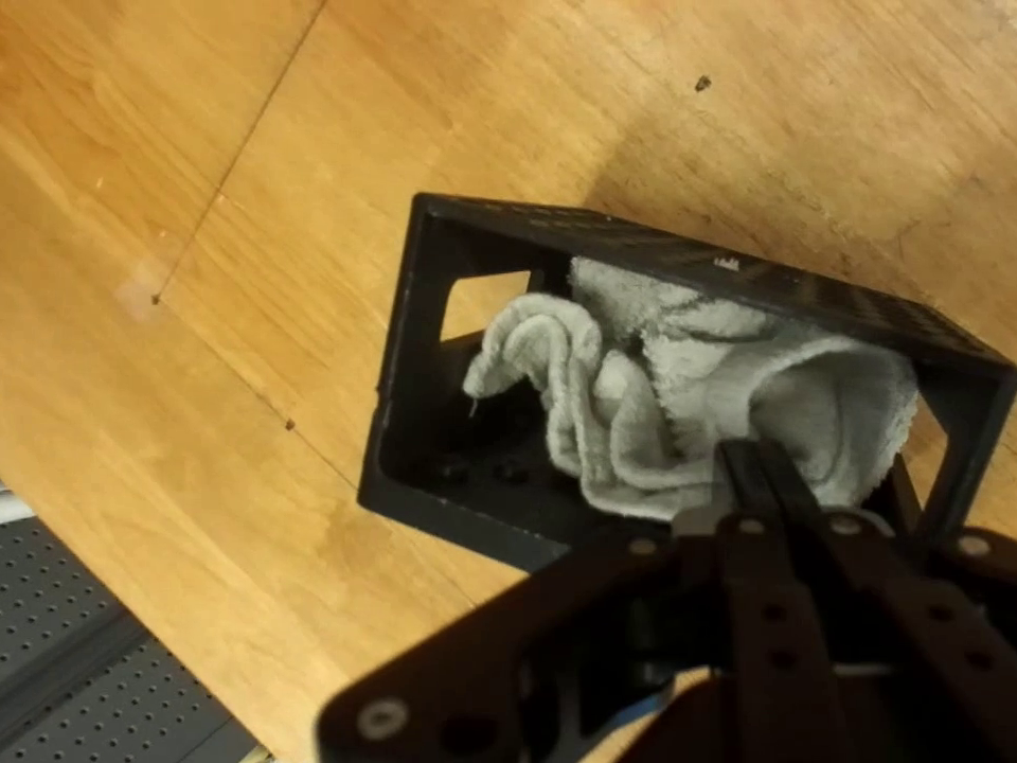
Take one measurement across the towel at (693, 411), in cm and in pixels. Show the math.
Actual span ~ 11.3 cm
Endpoints: (480, 351), (888, 467)
Span in the image = sqrt((888 - 480)**2 + (467 - 351)**2) = 424 px
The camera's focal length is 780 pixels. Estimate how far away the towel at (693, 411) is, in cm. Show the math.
Depth = focal length * actual span / span in the image = 780 * 11.3 / 424 = 20.8 cm
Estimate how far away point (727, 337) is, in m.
0.214
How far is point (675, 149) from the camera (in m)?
0.286
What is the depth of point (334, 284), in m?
0.334
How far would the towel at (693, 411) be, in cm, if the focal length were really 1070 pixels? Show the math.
Depth = focal length * actual span / span in the image = 1070 * 11.3 / 424 = 28.5 cm
